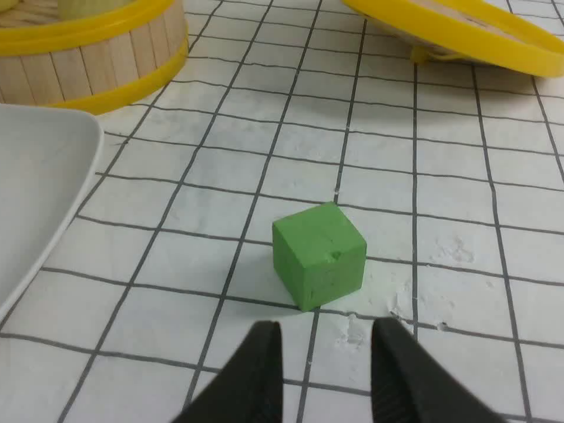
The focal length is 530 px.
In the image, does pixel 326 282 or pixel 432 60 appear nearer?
pixel 326 282

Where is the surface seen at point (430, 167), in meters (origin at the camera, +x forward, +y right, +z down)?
(0.345, 0.097, -0.029)

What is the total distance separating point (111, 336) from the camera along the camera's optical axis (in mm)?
251

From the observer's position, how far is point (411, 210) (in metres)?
0.314

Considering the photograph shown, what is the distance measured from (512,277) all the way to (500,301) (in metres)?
0.019

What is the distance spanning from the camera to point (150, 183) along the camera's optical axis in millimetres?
333

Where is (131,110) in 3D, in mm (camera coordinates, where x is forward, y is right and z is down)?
(393, -109, -73)

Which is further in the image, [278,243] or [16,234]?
[16,234]

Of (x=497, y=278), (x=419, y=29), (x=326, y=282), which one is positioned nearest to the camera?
(x=326, y=282)

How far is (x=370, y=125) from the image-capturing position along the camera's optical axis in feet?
1.253

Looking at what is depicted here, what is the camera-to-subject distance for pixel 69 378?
23.5 cm

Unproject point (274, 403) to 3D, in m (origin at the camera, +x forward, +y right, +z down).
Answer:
(0.098, -0.001, 0.036)

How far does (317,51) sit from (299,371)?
1.028 feet

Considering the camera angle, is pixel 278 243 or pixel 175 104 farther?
pixel 175 104

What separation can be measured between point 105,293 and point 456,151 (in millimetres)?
239

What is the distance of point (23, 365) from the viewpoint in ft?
0.786

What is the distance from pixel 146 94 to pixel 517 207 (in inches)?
10.78

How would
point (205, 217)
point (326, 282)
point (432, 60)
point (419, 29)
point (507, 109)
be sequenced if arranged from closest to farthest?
1. point (326, 282)
2. point (205, 217)
3. point (419, 29)
4. point (507, 109)
5. point (432, 60)

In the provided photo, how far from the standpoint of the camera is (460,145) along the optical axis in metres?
0.363

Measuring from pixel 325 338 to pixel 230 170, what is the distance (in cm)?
13.8

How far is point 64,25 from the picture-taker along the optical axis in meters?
0.342

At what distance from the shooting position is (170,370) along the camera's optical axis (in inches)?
9.36

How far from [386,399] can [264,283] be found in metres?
0.177
